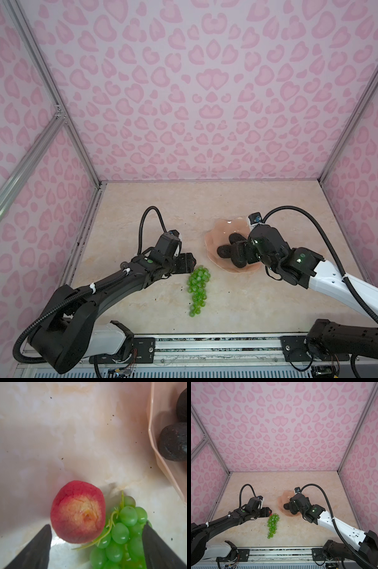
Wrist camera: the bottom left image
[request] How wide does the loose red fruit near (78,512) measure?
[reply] About 4.9 centimeters
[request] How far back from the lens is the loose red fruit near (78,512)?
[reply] About 10.3 centimeters
